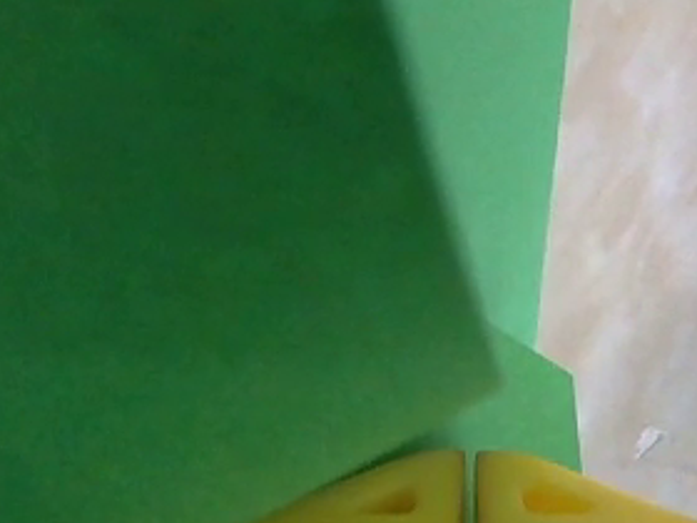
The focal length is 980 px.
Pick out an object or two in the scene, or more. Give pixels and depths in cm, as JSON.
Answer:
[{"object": "paper", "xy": [158, 183], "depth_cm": 6.0}]

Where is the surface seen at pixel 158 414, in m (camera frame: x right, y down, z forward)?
(-0.012, 0.010, 0.067)

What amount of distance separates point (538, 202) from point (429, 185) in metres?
0.02

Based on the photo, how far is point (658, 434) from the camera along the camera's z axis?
16.5 centimetres

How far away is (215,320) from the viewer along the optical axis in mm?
68

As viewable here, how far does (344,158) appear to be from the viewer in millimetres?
72

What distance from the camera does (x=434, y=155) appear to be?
8.1 centimetres

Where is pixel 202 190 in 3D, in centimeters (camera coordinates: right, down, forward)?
(-0.9, -0.5, 6.3)

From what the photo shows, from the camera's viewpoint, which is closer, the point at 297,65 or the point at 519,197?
the point at 297,65

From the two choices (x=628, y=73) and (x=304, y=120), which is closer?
(x=304, y=120)

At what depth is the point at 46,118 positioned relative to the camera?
0.176ft

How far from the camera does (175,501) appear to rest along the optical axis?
71mm

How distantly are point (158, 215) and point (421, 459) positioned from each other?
4.0 cm

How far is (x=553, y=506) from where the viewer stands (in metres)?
0.08

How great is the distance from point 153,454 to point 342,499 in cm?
2.0

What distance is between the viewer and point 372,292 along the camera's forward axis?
0.08 meters

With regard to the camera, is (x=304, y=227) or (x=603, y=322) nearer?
(x=304, y=227)
